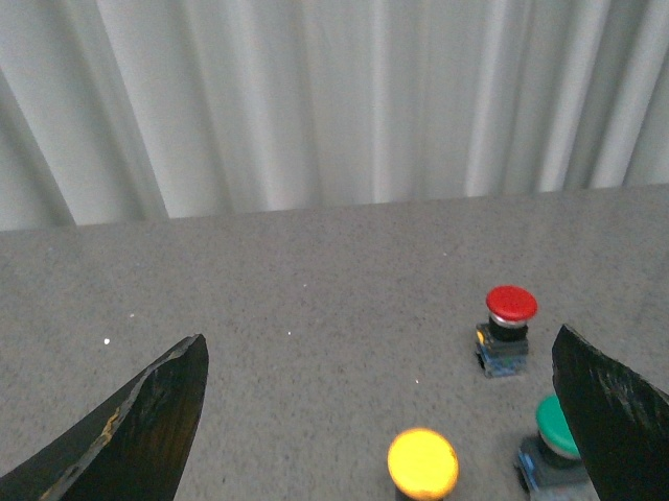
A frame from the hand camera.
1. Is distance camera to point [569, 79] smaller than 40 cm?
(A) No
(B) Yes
(A) No
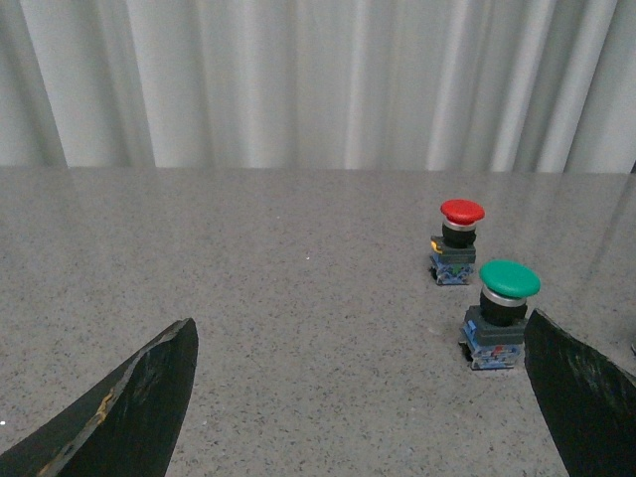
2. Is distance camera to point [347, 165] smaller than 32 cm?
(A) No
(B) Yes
(A) No
